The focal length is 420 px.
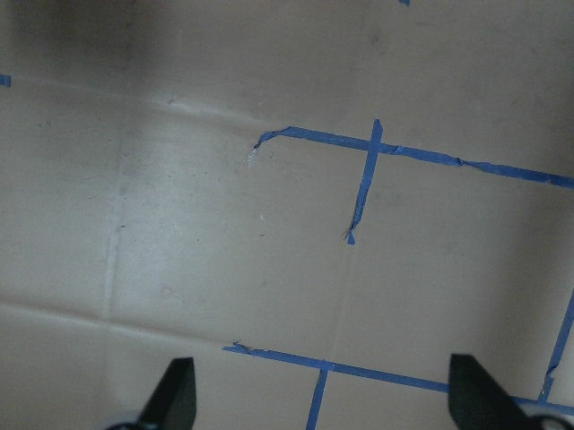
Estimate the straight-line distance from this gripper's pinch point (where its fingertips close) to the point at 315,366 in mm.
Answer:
318

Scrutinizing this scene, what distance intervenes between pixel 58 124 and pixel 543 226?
0.505m

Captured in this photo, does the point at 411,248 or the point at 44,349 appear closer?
the point at 411,248

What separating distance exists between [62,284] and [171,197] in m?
0.159

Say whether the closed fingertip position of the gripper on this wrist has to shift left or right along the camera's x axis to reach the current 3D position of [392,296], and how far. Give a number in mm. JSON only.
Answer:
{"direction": "right", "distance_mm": 98}

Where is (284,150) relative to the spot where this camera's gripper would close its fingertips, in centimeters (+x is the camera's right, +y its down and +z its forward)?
(-1.6, -12.2, 26.0)

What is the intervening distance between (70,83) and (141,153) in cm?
9.8

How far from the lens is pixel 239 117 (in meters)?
0.417

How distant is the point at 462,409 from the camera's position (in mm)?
133

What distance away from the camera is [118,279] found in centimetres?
45.2

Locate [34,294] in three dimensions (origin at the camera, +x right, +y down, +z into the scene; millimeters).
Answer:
(-280, 88, 458)

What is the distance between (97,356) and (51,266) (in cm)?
11.3

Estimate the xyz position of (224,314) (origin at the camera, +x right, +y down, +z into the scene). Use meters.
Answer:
(-0.070, 0.109, 0.453)

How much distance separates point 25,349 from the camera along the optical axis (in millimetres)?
471

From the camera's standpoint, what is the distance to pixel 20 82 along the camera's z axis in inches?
16.55

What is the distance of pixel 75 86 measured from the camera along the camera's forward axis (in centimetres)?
41.9

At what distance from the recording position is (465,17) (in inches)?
15.44

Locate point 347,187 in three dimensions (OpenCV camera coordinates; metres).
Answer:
(0.060, -0.028, 0.424)

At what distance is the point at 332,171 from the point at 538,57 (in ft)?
0.730

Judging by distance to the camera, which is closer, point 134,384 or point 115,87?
point 115,87

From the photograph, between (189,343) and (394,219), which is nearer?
(394,219)

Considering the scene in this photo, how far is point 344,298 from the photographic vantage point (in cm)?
44.4

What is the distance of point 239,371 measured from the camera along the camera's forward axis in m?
0.464

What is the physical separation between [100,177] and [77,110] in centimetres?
7.1

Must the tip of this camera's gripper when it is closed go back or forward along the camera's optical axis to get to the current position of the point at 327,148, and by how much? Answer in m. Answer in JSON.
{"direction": "forward", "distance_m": 0.258}
